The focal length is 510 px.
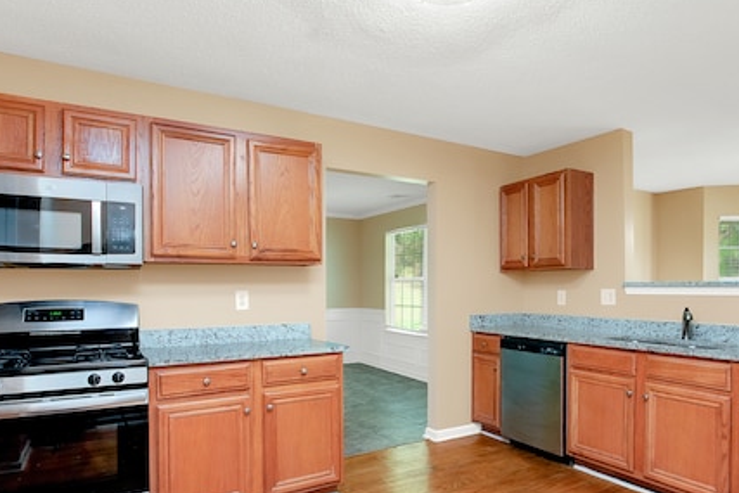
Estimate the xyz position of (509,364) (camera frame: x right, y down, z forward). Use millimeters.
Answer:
(1093, 916, 3822)

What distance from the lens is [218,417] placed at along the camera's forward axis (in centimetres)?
268

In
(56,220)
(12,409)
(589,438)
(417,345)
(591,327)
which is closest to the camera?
(12,409)

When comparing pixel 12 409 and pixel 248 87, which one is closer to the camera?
pixel 12 409

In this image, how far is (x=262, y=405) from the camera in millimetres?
2795

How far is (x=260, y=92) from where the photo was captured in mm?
3337

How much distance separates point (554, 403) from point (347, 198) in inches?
153

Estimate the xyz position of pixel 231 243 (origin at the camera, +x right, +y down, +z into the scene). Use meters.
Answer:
(-0.79, -0.01, 3.09)

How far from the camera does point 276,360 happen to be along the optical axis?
286 cm

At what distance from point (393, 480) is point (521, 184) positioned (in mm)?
2525

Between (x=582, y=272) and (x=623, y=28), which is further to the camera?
(x=582, y=272)

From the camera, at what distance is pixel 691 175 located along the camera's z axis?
18.3ft

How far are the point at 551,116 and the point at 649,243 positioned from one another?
409cm

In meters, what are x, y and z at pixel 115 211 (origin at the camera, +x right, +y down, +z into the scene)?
(-1.28, -0.16, 2.79)

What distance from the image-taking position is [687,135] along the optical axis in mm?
4038

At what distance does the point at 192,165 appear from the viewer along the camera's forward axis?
3.04m

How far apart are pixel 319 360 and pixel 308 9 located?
180 centimetres

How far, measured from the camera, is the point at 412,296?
696 centimetres

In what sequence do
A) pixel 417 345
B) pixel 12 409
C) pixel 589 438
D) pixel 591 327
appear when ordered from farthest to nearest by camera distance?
pixel 417 345
pixel 591 327
pixel 589 438
pixel 12 409

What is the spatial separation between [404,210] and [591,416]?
14.2 ft

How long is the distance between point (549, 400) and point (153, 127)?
3.02 m

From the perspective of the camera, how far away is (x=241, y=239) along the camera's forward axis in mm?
3123

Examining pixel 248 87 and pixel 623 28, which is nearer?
pixel 623 28
